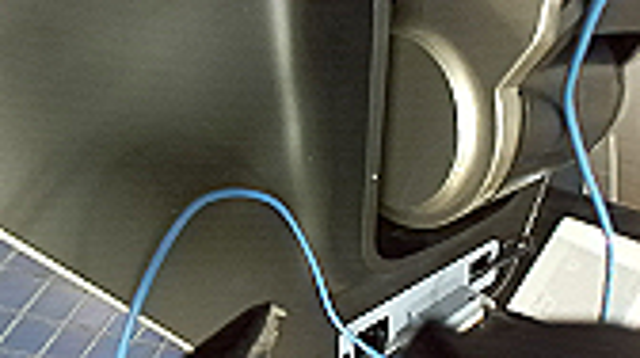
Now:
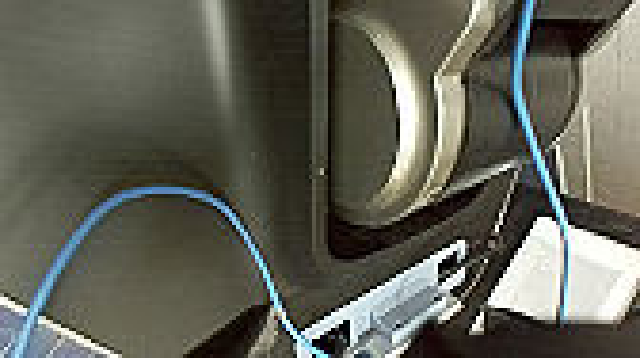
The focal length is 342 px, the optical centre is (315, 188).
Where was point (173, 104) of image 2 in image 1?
[242, 113]
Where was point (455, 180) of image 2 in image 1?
[505, 186]
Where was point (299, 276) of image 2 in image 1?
[345, 273]
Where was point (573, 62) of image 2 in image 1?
[618, 70]
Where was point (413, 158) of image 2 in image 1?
[470, 165]
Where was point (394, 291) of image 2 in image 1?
[428, 291]
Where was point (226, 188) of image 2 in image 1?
[284, 190]
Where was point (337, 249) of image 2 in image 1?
[383, 249]
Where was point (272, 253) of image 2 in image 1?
[323, 251]
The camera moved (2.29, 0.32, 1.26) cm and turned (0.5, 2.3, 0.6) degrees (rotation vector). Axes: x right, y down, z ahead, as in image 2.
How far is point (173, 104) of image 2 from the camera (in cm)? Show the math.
Same point in image 1: (242, 113)
Lens distortion: small
With the camera's turn undone = (242, 113) rotated by (-0.5, -2.3, -0.6) degrees = (227, 116)
Parallax in x = 227 - 173 = 54 px
Pixels from centre = 227 - 315 = -88 px
Depth = (focal length * move right - pixels from centre * move ahead) / parallax = (342 * 2.29 - (-88) * 1.26) / 54 = (783.18 - (-110.88)) / 54 = 894.06 / 54 = 16.6 cm
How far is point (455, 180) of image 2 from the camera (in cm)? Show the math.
Same point in image 1: (505, 186)
Lens distortion: small
With the camera's turn undone = (505, 186) rotated by (-0.5, -2.3, -0.6) degrees = (487, 187)
Parallax in x = 487 - 455 = 32 px
Pixels from centre = 487 - 315 = 172 px
Depth = (focal length * move right - pixels from centre * move ahead) / parallax = (342 * 2.29 - 172 * 1.26) / 32 = (783.18 - 216.72) / 32 = 566.46 / 32 = 17.7 cm
